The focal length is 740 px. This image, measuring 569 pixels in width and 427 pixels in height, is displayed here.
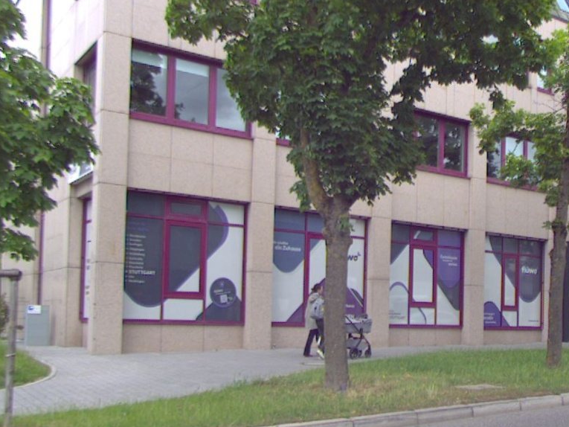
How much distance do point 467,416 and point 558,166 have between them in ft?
25.7

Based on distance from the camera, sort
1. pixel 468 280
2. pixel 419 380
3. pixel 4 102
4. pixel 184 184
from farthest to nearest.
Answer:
pixel 468 280
pixel 184 184
pixel 419 380
pixel 4 102

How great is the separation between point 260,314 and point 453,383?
8.14 m

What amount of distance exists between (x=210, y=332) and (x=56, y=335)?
4204mm

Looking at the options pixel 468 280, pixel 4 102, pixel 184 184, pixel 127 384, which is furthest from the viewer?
pixel 468 280

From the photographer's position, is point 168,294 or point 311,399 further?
point 168,294

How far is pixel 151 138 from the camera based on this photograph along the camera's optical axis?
17.9m

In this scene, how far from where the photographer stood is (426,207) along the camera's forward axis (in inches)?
855

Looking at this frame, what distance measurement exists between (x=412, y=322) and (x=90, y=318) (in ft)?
30.1

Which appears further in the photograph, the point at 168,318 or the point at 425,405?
the point at 168,318

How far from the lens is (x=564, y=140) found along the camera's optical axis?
14.8 meters

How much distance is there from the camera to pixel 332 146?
36.6 feet

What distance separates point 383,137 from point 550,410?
4.38m

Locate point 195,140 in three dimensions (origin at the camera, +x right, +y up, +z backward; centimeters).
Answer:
(-208, 165, -1834)

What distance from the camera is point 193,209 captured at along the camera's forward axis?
18525 millimetres

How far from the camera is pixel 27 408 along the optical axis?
10.3 meters

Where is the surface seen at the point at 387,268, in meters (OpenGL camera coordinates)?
(2.92, -1.48, -20.59)

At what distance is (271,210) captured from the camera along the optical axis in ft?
62.4

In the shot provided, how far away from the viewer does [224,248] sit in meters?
18.8

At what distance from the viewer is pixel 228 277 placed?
18.7 m

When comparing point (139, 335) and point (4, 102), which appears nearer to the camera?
point (4, 102)

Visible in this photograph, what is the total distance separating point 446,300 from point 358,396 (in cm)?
1302

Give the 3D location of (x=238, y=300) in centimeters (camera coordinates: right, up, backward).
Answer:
(-114, -212, -1880)
